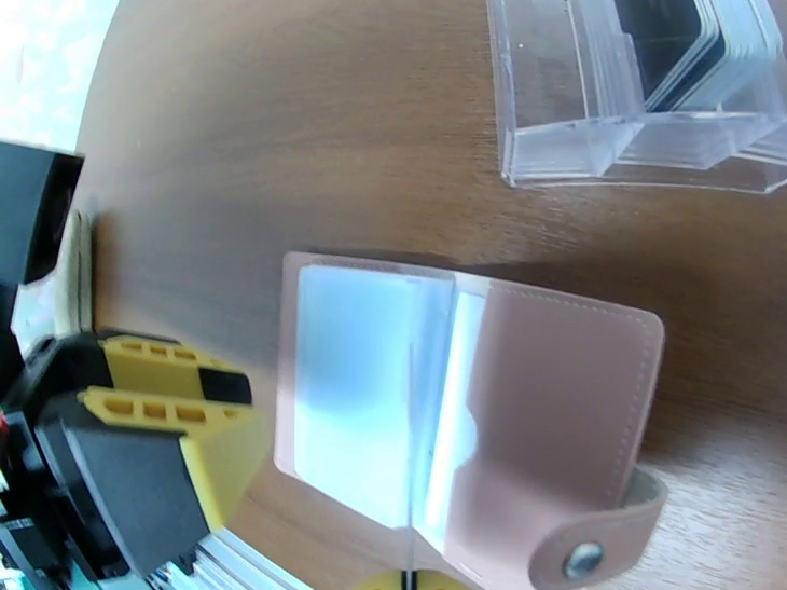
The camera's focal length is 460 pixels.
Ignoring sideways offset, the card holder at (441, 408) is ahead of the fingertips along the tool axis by 3 inches.
